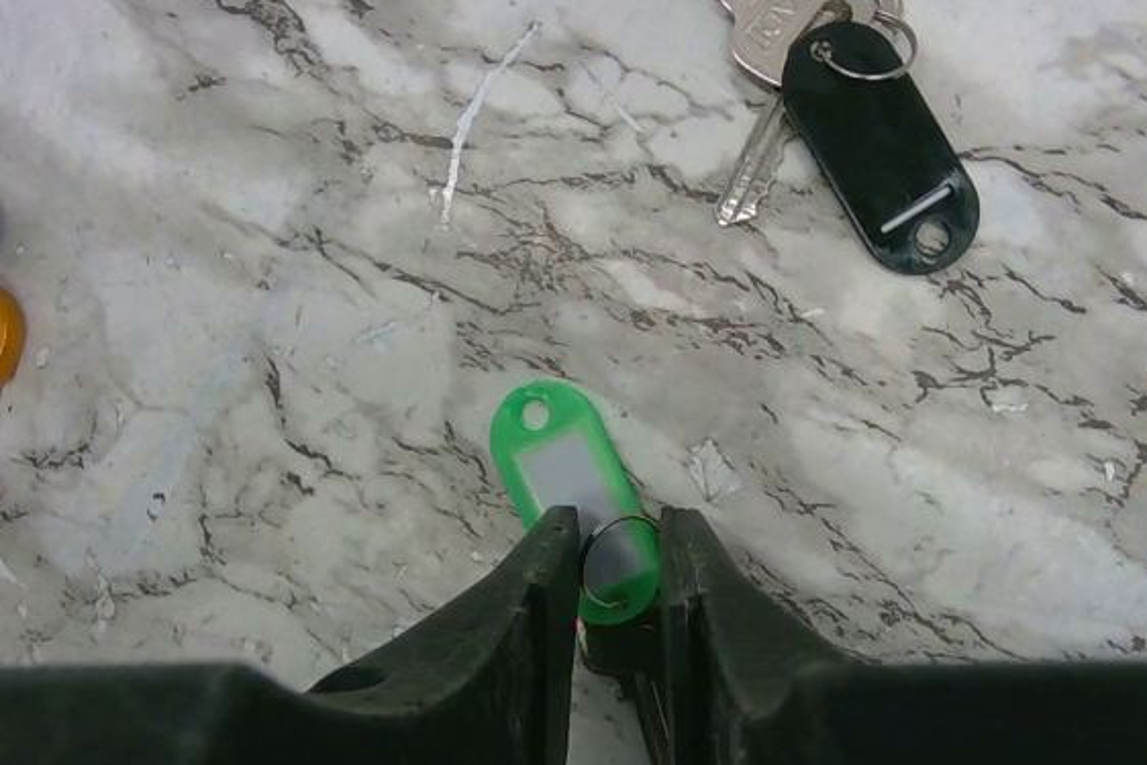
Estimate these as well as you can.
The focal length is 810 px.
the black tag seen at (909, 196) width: 0.8 inches
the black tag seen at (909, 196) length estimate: 1.9 inches
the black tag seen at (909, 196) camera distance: 5.7 inches
